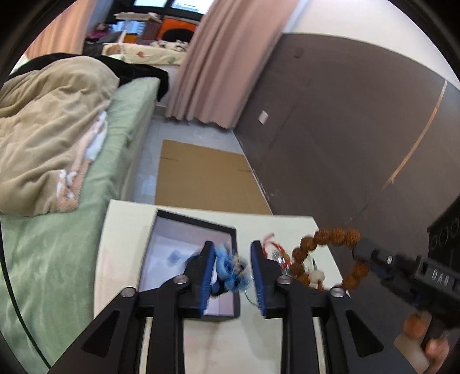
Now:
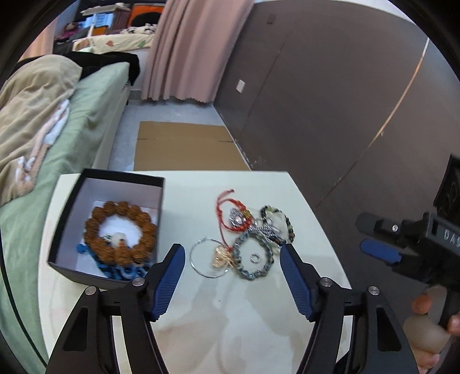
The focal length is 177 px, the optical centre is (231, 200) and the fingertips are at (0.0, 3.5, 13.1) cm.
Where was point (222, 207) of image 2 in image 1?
[266, 248]
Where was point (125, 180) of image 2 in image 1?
[188, 222]
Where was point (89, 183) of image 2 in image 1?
[159, 221]
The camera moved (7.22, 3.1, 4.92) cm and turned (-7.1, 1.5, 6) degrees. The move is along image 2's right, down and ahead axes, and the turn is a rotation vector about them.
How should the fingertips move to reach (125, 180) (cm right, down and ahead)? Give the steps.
Same point in image 1: (188, 222)
Lens distortion: too large to triangulate
Depth by eye ~ 17.0 cm
Right of the camera ~ -11.8 cm
Down from the camera ~ -2.2 cm
From the fingertips = (right, down, depth) - fingertips = (-11.8, -2.2, 17.0) - (0.0, 3.5, 13.1) = (-11.8, -5.7, 3.9) cm
Would closing now pinch that exact spot? no
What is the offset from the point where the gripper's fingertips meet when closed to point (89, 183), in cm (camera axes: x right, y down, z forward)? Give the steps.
Same point in image 1: (159, 221)
Lens distortion: too large to triangulate
Depth by eye ~ 15.8 cm
Right of the camera ~ -16.6 cm
Down from the camera ~ -2.0 cm
From the fingertips = (right, down, depth) - fingertips = (-16.6, -2.0, 15.8) - (0.0, 3.5, 13.1) = (-16.6, -5.5, 2.7) cm
Would closing now pinch that exact spot? no
